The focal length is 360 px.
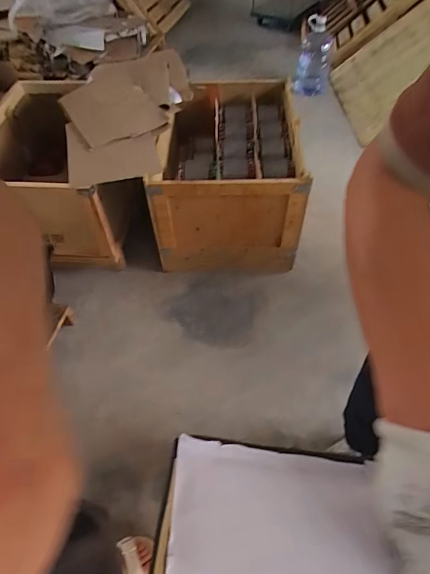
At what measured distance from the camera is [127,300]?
5.373 ft

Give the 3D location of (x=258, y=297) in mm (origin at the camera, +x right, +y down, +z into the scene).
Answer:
(212, 51, 1767)

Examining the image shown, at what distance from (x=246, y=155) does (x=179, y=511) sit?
154.1 cm

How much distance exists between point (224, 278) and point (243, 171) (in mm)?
509

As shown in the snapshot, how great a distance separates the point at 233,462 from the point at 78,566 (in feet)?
0.683

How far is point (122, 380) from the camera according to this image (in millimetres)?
1448

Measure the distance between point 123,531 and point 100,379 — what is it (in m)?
0.530

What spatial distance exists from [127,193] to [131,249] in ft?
1.153

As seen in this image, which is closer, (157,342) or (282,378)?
(282,378)

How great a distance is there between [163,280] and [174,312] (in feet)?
0.706

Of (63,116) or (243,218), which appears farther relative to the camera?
(63,116)

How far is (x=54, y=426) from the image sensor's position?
1.389 m

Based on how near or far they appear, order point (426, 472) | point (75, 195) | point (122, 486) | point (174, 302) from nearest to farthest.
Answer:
point (426, 472)
point (122, 486)
point (75, 195)
point (174, 302)

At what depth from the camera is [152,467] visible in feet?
4.218

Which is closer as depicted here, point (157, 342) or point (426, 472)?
point (426, 472)

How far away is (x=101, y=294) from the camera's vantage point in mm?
1614

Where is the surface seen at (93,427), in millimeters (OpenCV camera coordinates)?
(-463, 536, 1382)

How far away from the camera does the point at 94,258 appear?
1743 millimetres

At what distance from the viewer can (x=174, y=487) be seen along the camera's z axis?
1.553 ft

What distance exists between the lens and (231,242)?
1.687 m

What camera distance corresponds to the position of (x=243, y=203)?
59.16 inches

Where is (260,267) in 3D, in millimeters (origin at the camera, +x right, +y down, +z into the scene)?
(223, -95, 1784)

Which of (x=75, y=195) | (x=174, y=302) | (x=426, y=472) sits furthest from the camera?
(x=174, y=302)
